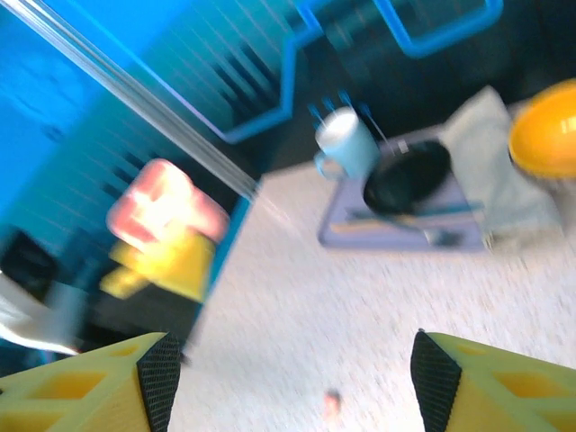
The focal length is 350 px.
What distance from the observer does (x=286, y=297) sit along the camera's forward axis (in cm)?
62.1

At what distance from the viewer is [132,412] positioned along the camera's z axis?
6.9 centimetres

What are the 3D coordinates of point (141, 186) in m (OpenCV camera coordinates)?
(-0.088, -0.020, 0.209)

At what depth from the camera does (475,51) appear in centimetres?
48.0

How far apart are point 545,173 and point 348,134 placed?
0.964 ft

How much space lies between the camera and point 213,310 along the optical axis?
0.749 metres

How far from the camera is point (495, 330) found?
374mm

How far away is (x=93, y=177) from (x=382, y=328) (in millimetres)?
632

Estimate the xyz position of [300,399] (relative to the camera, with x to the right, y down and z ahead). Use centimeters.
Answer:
(1.5, 24.9, 48.7)

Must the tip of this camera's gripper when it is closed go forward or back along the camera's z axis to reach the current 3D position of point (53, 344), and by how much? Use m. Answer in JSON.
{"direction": "forward", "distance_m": 0.105}

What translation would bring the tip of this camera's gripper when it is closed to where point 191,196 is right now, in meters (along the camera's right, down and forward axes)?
(-0.060, -0.048, 0.118)

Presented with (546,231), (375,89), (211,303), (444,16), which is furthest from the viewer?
(211,303)

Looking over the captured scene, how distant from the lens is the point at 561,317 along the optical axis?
342 millimetres

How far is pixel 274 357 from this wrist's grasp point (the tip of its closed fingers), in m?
0.504

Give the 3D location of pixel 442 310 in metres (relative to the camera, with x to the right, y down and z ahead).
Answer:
(0.185, 0.109, 0.424)

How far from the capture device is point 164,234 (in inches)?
8.25

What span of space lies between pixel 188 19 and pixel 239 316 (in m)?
0.540

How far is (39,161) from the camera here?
662 mm

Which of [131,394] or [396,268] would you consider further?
[396,268]

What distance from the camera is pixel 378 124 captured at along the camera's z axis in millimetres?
650

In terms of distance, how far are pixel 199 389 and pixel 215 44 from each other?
0.622 meters

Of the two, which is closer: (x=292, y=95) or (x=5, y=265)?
(x=5, y=265)

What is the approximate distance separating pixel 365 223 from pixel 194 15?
449 millimetres

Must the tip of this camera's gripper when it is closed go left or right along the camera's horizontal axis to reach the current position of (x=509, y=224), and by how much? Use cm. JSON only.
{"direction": "right", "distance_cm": 23.4}

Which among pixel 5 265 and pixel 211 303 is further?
pixel 211 303

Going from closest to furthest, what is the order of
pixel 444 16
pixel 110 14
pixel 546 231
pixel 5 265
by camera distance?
pixel 5 265 < pixel 546 231 < pixel 444 16 < pixel 110 14

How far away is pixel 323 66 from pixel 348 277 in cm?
35.0
